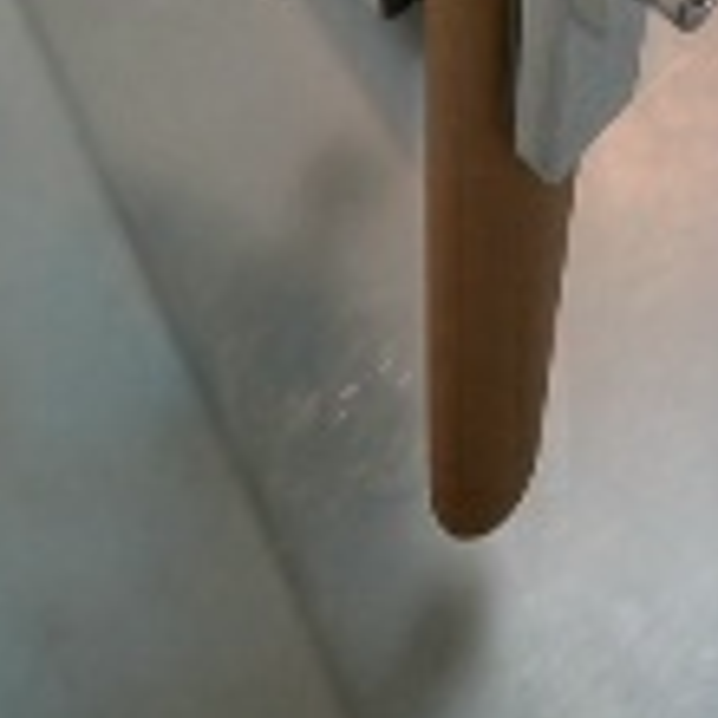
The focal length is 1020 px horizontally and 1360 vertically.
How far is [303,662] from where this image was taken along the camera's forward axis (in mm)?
267

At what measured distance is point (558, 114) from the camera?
0.417 ft

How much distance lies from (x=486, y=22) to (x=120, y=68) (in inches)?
10.37

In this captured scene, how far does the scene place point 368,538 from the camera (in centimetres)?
29.4

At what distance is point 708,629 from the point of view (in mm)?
276

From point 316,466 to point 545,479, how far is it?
0.067 meters

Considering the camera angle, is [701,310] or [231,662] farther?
[701,310]

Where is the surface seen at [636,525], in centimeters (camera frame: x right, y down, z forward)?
(7.9, 3.5, 28.9)

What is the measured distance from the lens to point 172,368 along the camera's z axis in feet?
0.991

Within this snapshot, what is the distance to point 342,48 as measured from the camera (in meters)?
0.367

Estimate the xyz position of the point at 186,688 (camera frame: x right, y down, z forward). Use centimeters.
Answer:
(-3.8, 5.5, 23.9)

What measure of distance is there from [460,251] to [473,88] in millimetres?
31

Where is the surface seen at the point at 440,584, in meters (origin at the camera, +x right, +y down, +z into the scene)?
(0.023, 0.046, 0.287)

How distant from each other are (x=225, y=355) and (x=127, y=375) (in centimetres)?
3.9

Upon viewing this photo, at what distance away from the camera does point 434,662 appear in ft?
0.914

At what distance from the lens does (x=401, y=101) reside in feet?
1.169

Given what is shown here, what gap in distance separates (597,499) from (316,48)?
0.161m

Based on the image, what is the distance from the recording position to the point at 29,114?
1.096ft

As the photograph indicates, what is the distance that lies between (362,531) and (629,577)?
0.248ft
